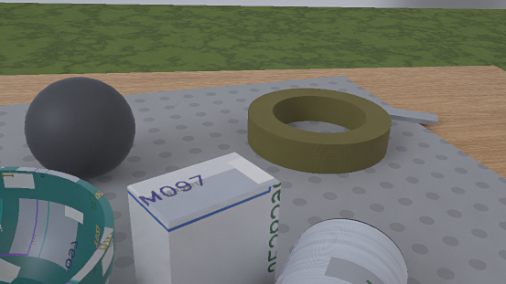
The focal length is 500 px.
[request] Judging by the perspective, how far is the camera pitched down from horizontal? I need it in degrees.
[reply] 26°
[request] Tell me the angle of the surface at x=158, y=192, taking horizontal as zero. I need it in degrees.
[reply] 0°
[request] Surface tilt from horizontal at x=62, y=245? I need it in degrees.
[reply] 54°
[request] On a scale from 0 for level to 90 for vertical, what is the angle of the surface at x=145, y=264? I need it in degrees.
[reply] 90°
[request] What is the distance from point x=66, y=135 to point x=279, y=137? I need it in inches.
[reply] 5.5in
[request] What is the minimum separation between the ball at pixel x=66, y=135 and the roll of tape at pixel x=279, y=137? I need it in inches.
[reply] 3.4in
